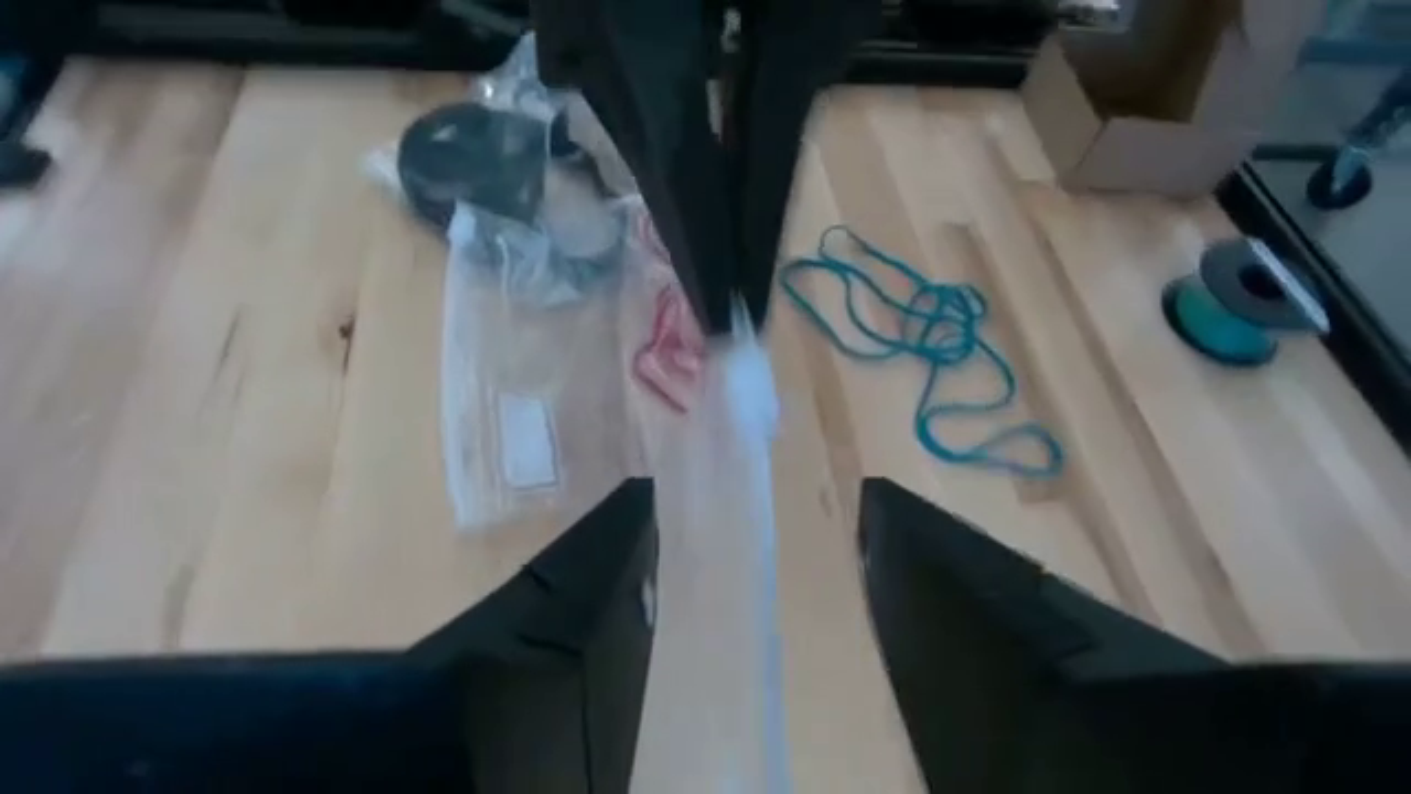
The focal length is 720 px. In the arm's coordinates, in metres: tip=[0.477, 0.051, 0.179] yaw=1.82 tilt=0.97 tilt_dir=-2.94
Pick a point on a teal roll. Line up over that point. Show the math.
Teal roll: pixel (1233, 298)
Going straight down, the gripper lands at: (699, 737)
Offset right in the image ≈ 0.285 m
Offset up in the image ≈ 0.211 m
Image right, in the arm's axes = (cos(yaw), sin(yaw)) = (cos(1.82), sin(1.82)) = (-0.247, 0.969)
Image up, in the arm's axes = (-sin(yaw), cos(yaw)) = (-0.969, -0.247)
Move = offset right · image right + offset up · image up = 0.285 · (-0.247, 0.969) + 0.211 · (-0.969, -0.247) = (-0.275, 0.224) m
Target = tip + move = (0.477, 0.051) + (-0.275, 0.224) = (0.202, 0.275) m
Distance to move = √((-0.275)² + 0.224²) = 0.355 m
Lined up before moving (within 0.02 m)? 0.355 ≥ 0.02, so no
